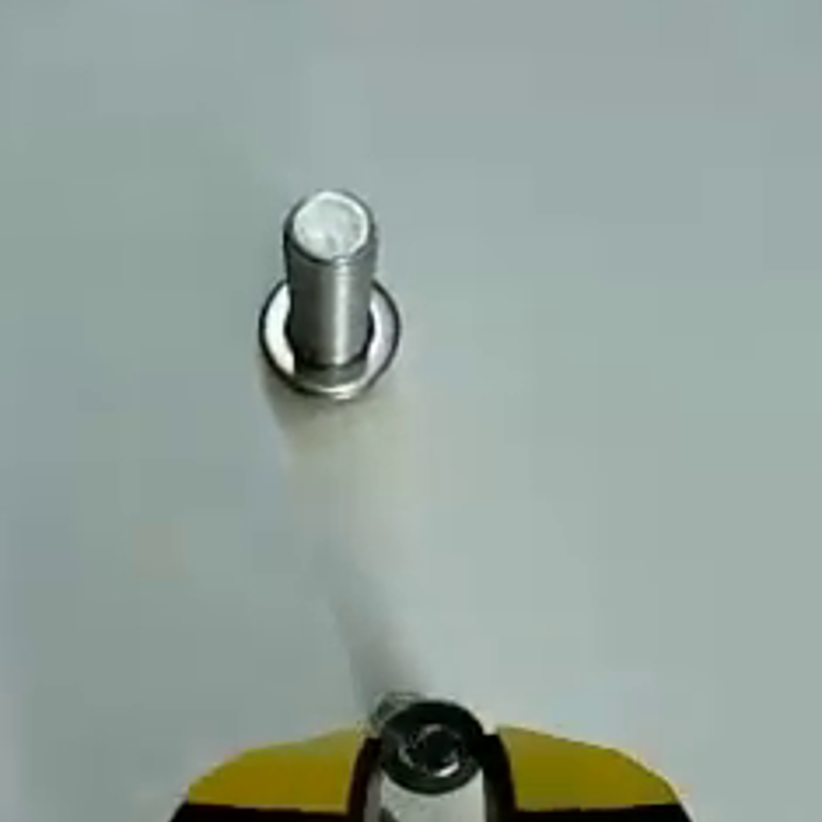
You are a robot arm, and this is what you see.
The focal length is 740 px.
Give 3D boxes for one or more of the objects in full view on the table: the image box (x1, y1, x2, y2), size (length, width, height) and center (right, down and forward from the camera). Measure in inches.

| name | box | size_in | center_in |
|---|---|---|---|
| silver metal bolt | [262, 189, 399, 399] | [1.3, 1.0, 2.6] | [-0.7, -0.9, 6.8] |

